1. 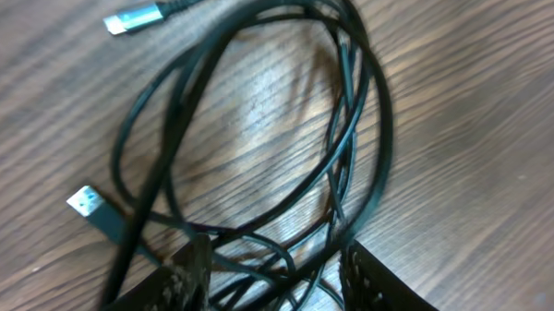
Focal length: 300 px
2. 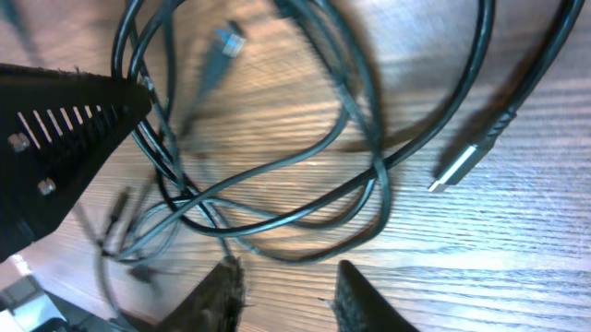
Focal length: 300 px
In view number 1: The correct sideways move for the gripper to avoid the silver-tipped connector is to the right.
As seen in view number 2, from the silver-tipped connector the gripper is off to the left.
